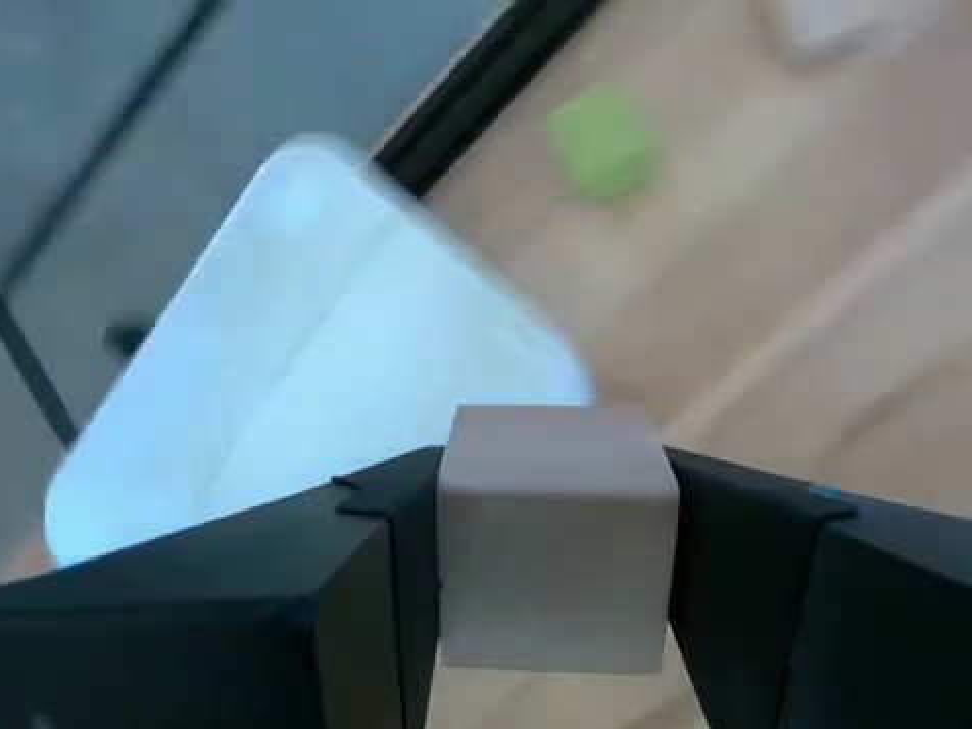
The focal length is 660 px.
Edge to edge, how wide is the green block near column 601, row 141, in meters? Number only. 0.03
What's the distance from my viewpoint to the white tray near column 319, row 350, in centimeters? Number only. 31
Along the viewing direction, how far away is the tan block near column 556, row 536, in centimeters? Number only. 9
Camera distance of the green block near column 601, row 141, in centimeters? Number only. 24
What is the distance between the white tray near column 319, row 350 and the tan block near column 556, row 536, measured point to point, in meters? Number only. 0.24
